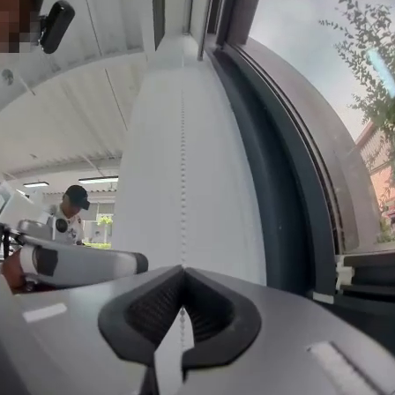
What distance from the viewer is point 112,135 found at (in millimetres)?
1959

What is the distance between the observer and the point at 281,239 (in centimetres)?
16.5

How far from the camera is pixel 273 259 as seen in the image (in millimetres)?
166

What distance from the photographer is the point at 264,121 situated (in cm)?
22.8

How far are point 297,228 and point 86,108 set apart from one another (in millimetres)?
2456

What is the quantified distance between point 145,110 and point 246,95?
0.23 m

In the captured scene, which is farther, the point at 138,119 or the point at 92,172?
the point at 92,172

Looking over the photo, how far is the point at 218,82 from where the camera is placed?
1.082 ft

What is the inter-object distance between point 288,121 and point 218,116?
147 millimetres

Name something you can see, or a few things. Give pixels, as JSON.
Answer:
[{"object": "cap", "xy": [75, 195]}, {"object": "bead chain", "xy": [182, 157]}]

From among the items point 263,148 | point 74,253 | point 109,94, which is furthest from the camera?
point 109,94

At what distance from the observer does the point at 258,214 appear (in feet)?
0.66

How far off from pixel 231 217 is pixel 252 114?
0.689ft

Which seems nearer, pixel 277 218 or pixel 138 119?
pixel 277 218

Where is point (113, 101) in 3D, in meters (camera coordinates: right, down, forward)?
(-1.111, -1.331, 1.388)

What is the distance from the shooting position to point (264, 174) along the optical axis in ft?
0.66

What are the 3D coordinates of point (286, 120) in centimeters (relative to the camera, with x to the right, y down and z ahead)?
(14.7, -12.6, 18.2)

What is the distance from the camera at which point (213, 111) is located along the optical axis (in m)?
0.28
